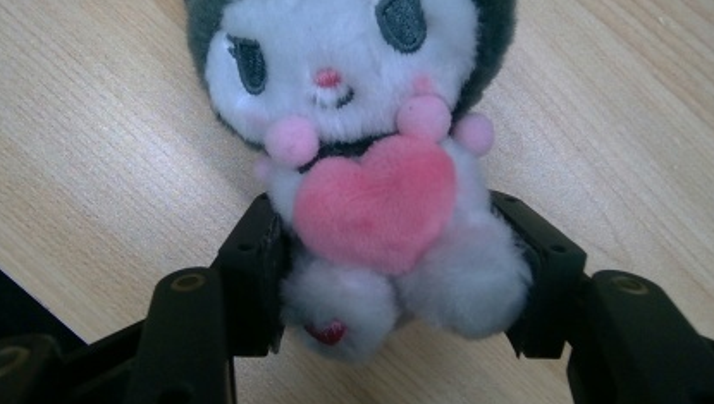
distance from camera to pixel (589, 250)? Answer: around 0.120 meters
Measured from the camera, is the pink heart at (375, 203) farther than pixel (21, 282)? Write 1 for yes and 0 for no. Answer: 0
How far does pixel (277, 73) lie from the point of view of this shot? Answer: around 0.065 meters
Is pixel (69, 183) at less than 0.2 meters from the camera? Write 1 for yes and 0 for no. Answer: 1
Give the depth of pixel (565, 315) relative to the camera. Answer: around 0.073 meters
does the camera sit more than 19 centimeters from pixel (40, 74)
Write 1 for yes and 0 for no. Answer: 0
